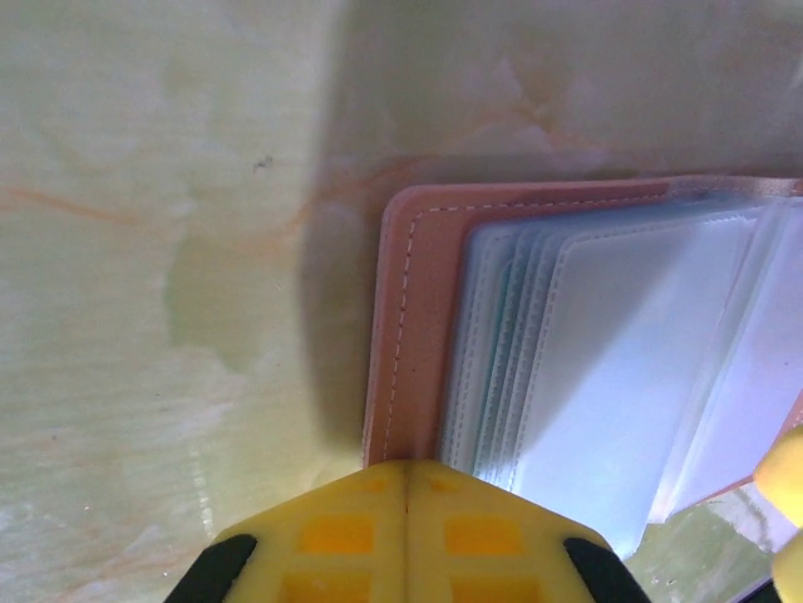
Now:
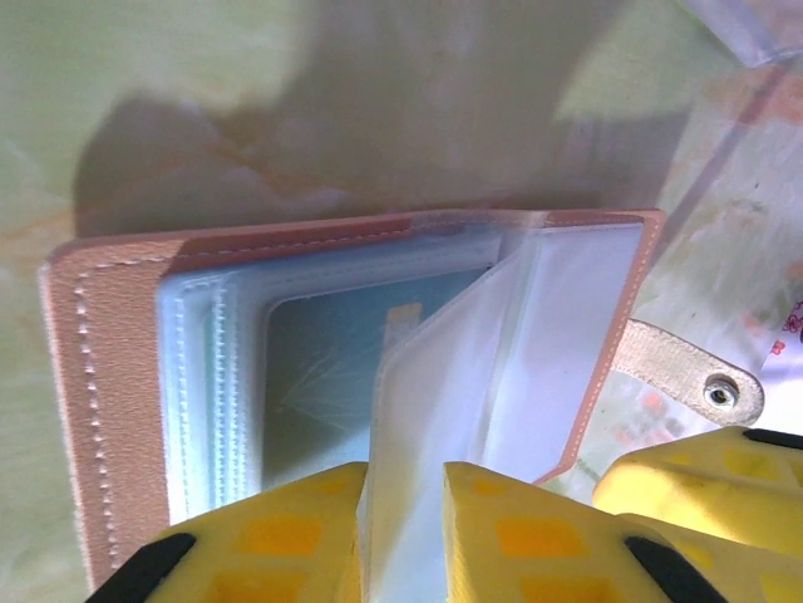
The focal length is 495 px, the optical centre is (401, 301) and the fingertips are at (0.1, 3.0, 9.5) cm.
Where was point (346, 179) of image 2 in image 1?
[611, 141]
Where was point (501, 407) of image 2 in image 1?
[720, 394]
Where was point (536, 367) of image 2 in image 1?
[759, 351]
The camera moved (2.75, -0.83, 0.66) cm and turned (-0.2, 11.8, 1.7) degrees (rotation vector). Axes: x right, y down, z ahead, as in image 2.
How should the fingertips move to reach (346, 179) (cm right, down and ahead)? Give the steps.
Same point in image 1: (611, 141)
Lens distortion: small
Corrected for the turn = (611, 141) rotated by (0.2, -11.8, -1.7) degrees = (495, 145)
Disparity in x = 495 - 346 = 149 px
Pixels from centre = 495 - 401 = 94 px
Depth = (focal length * move right - pixels from centre * move ahead) / disparity = (495 * 2.75 - 94 * 0.66) / 149 = (1361.25 - 62.04) / 149 = 1299.21 / 149 = 8.7 cm
Right of the camera = (x - centre x) * depth / focal length = (346 - 401) * 8.7 / 495 = -1.0 cm
Down from the camera = (y - centre y) * depth / focal length = (179 - 301) * 8.7 / 495 = -2.1 cm
Offset = (right, down, depth) - fingertips = (-1.0, -2.1, 8.7) - (0.1, 3.0, 9.5) = (-1.1, -5.1, -0.8) cm
Between the fingers? no
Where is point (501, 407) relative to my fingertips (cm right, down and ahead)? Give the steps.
Same point in image 1: (720, 394)
Lens distortion: small
Corrected for the turn = (720, 394) rotated by (0.2, -11.8, -1.7) degrees = (593, 376)
Disparity in x = 593 - 501 = 92 px
Pixels from centre = 593 - 401 = 192 px
Depth = (focal length * move right - pixels from centre * move ahead) / disparity = (495 * 2.75 - 192 * 0.66) / 92 = (1361.25 - 126.72) / 92 = 1234.53 / 92 = 13.4 cm
Right of the camera = (x - centre x) * depth / focal length = (501 - 401) * 13.4 / 495 = 2.7 cm
Down from the camera = (y - centre y) * depth / focal length = (407 - 301) * 13.4 / 495 = 2.9 cm
Offset = (right, down, depth) - fingertips = (2.7, 2.9, 13.4) - (0.1, 3.0, 9.5) = (2.6, -0.1, 3.9) cm
Between the fingers? no
